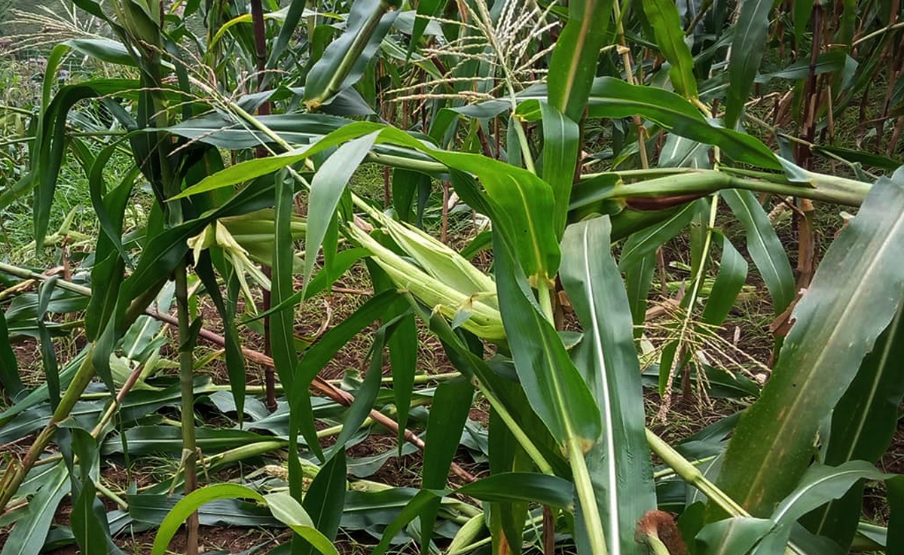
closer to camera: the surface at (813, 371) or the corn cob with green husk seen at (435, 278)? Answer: the surface at (813, 371)
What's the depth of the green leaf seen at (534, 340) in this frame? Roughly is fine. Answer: about 1174 mm
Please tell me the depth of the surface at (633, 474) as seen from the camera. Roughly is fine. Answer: about 1114 mm
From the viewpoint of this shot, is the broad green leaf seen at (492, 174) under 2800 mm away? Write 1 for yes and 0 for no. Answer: 1
